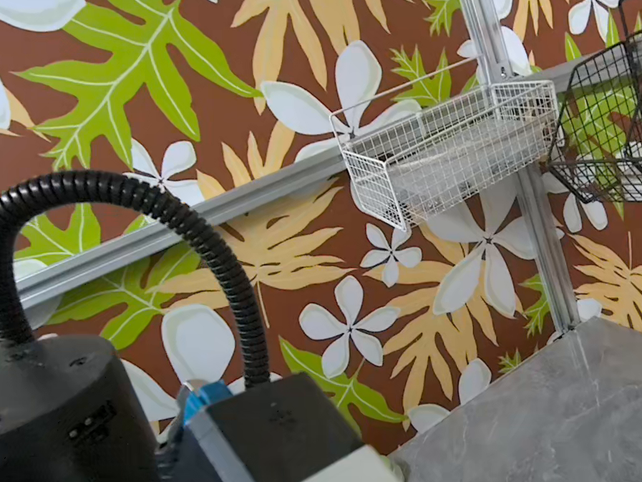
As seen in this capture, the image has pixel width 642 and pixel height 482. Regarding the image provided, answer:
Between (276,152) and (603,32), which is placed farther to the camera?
(276,152)

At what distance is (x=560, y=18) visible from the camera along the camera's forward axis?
0.59 m

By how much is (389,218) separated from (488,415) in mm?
317

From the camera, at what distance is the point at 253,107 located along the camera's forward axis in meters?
0.70

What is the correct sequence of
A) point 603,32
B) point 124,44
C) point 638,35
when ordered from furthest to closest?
point 124,44, point 603,32, point 638,35

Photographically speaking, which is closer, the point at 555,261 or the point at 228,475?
the point at 228,475

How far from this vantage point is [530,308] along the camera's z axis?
2.687ft

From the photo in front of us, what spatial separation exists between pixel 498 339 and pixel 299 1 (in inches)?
22.44

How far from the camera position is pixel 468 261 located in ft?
2.56

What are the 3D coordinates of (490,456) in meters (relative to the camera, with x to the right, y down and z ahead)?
(0.223, 0.271, 0.592)

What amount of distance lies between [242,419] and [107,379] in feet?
0.27

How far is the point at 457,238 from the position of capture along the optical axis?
0.78 m

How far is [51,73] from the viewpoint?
655 millimetres

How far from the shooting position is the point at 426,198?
59.7 centimetres

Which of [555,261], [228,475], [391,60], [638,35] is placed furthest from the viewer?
[555,261]

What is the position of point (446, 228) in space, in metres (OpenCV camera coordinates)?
(0.206, -0.019, 0.770)

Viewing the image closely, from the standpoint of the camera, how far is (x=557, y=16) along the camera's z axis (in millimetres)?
598

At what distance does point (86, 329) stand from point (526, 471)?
558mm

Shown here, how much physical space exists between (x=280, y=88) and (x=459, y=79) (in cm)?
27.0

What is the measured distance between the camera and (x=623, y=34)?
0.50 meters

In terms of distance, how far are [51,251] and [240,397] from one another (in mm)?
616

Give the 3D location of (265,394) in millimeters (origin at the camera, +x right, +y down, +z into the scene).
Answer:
(-11, 33, 116)

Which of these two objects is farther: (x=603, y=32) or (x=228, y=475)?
(x=603, y=32)
